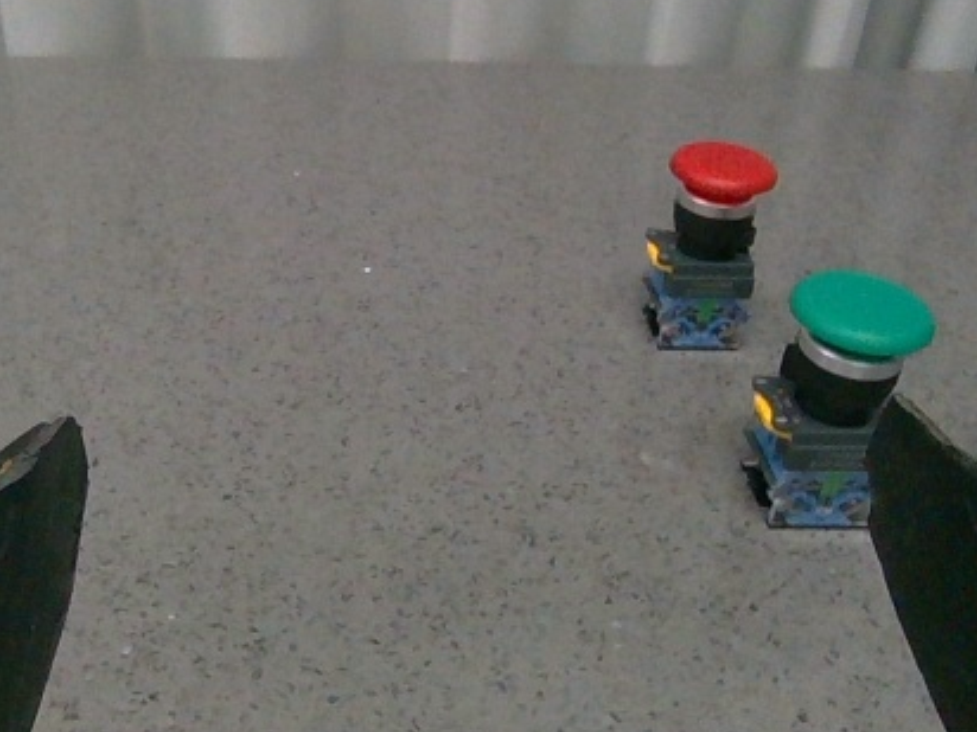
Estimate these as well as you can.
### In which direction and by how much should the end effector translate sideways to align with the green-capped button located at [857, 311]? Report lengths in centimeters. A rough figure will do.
right: 13 centimeters

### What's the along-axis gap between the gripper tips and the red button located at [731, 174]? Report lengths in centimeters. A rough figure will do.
approx. 23 centimeters

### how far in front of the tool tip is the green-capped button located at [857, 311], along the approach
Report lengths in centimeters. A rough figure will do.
approx. 14 centimeters

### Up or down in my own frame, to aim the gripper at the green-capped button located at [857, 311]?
down

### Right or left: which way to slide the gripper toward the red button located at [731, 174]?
right

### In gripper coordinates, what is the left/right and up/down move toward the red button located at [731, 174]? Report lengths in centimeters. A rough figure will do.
right: 12 centimeters / down: 8 centimeters

